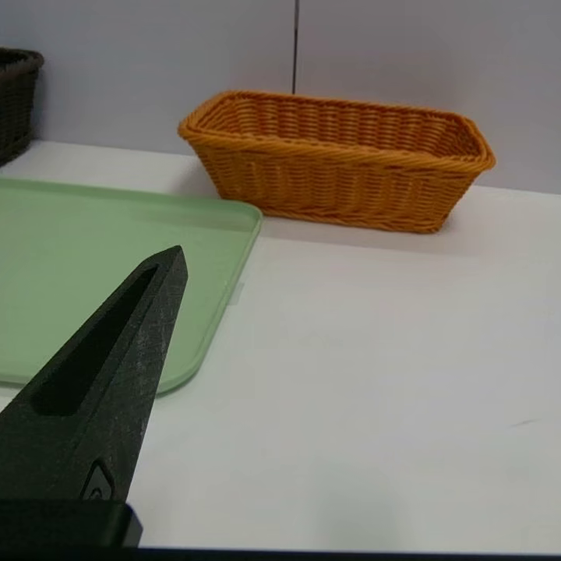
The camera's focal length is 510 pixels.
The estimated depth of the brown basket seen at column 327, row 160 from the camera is 0.444m.
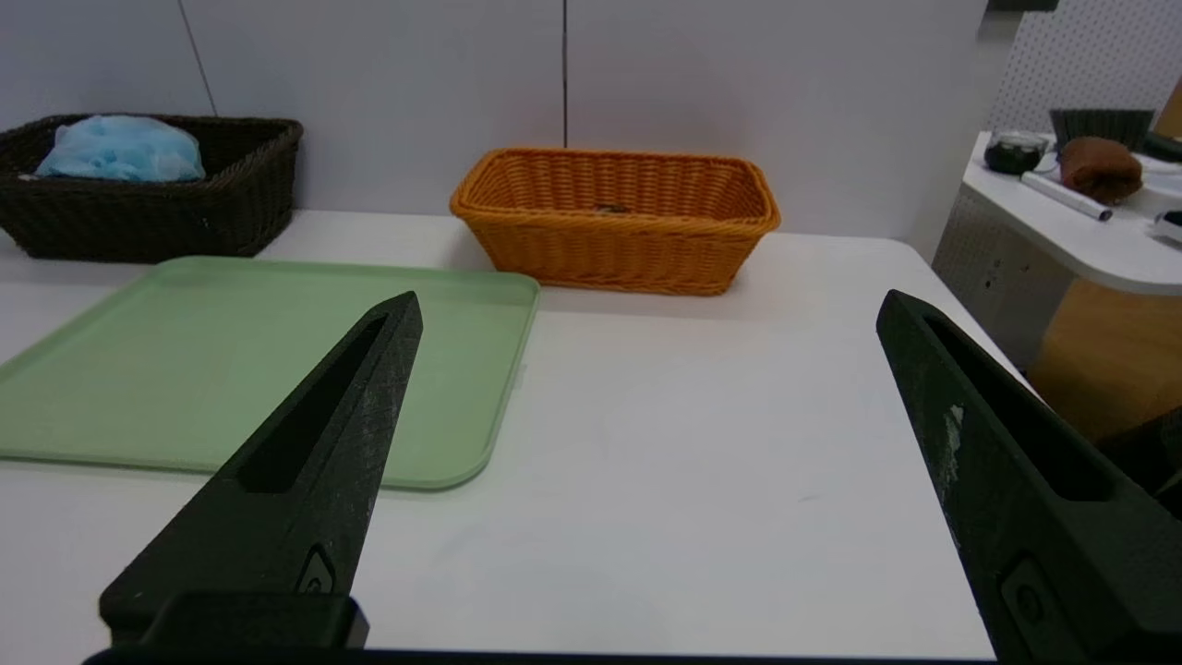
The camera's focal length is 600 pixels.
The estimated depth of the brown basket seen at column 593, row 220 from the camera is 0.501m.
